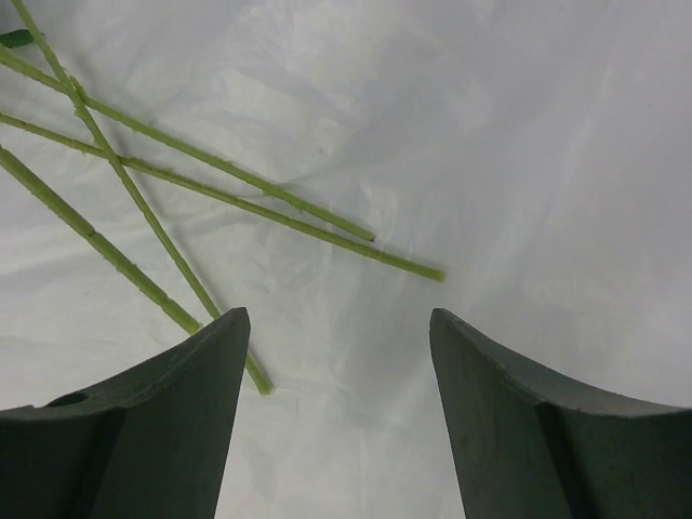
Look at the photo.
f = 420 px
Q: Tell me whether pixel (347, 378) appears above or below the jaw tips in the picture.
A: below
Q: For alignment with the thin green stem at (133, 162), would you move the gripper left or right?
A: left
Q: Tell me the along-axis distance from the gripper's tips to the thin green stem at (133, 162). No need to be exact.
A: about 12 cm
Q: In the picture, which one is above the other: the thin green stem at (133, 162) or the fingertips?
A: the thin green stem at (133, 162)
